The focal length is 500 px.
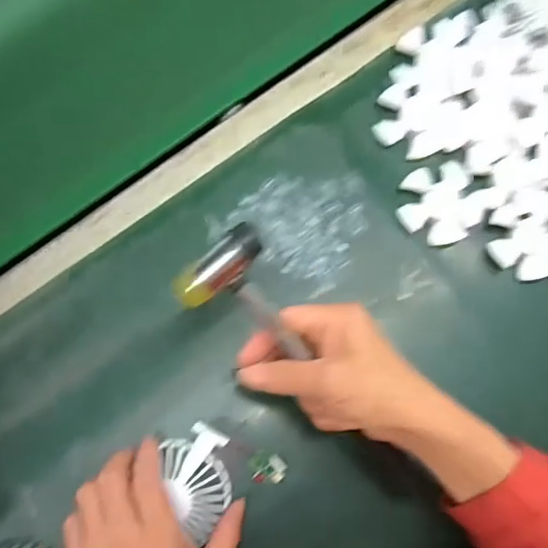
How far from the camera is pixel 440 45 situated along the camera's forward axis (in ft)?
1.670

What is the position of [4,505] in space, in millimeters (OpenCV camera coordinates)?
(-218, 186, 365)

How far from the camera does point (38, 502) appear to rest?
365 mm

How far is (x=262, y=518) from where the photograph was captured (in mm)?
413

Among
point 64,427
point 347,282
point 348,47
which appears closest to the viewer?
point 64,427

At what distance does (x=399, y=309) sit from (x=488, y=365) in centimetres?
9.7

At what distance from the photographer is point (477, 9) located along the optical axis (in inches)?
20.55

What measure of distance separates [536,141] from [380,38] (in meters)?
0.170

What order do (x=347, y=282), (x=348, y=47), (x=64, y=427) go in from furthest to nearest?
(x=348, y=47) > (x=347, y=282) > (x=64, y=427)

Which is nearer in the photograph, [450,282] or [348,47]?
[450,282]

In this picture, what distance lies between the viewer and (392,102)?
1.614ft

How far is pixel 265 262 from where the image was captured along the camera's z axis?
1.414 ft

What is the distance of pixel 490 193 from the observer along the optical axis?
46.9 centimetres

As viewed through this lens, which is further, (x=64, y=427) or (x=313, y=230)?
(x=313, y=230)

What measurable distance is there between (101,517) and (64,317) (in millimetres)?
171

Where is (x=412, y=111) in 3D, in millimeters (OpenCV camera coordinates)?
(123, -137, 489)

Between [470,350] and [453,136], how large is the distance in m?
0.192

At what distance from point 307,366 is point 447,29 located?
367mm

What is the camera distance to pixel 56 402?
0.393 metres

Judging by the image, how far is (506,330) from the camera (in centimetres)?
45.1

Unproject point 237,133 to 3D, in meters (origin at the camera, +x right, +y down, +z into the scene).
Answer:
(-0.033, -0.115, 0.471)

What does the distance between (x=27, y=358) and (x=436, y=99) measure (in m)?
0.421

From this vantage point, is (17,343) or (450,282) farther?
(450,282)
